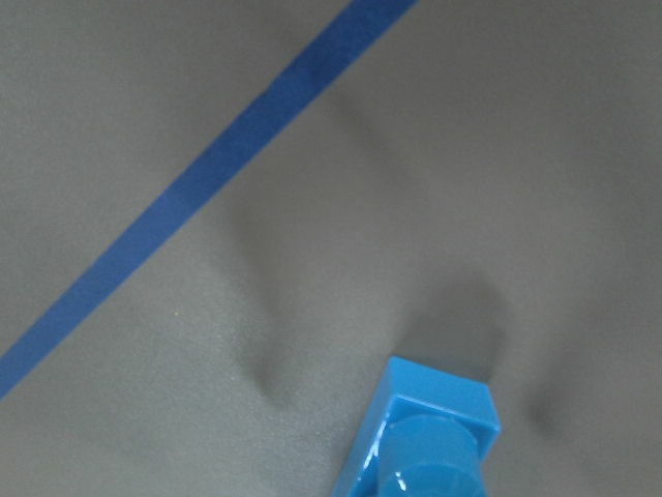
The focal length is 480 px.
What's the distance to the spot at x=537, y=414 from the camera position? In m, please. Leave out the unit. 0.153
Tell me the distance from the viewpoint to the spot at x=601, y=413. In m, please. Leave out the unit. 0.150
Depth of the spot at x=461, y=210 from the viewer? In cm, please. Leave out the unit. 12.8
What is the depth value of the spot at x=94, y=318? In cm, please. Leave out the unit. 15.4
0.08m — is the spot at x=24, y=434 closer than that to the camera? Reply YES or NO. NO
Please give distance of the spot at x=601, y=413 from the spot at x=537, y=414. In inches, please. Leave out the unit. 0.8
